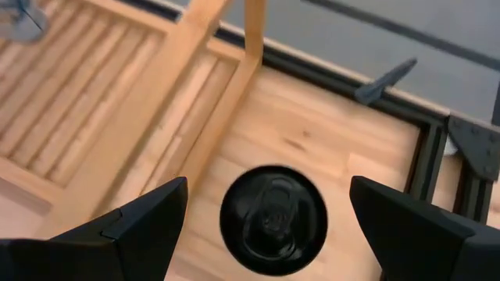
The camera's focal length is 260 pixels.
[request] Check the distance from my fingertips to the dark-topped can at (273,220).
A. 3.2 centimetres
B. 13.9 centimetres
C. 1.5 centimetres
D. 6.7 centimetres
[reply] A.
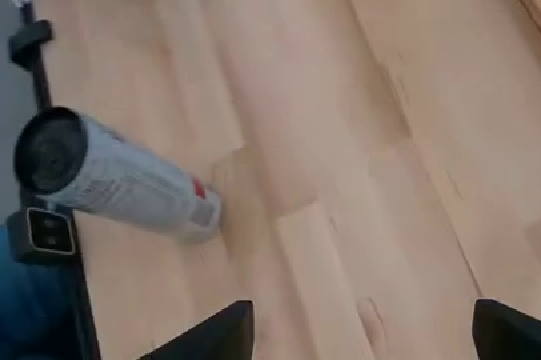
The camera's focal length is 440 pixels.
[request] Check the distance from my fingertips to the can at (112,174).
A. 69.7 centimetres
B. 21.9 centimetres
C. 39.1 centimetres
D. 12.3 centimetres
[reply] B.
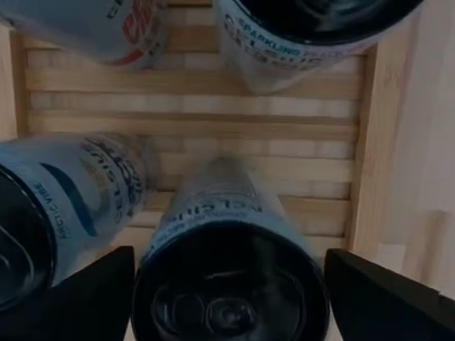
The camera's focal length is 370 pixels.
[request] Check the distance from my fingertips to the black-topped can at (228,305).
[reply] 1.3 centimetres
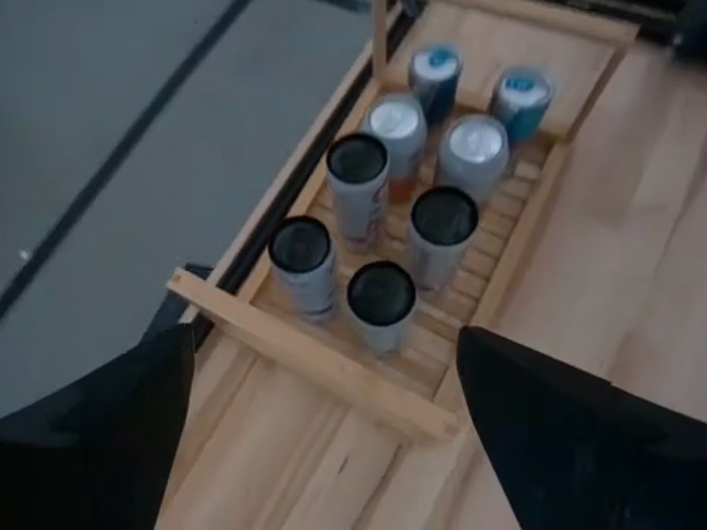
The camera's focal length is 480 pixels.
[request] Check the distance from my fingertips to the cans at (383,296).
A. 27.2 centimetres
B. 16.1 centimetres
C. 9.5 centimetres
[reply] A.
